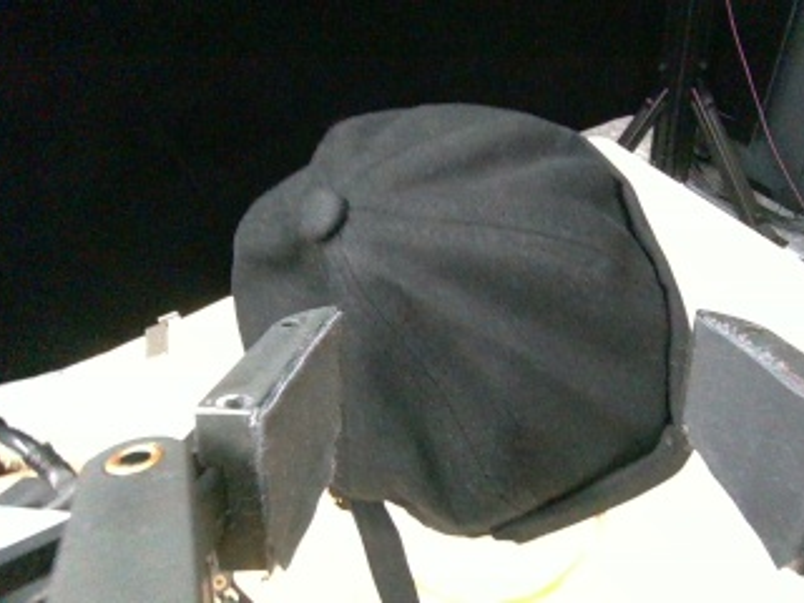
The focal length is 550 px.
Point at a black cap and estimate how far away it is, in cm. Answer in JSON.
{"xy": [453, 224], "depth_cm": 16.1}
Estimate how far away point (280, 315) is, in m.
0.190
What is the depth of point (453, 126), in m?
0.188
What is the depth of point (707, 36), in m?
1.271
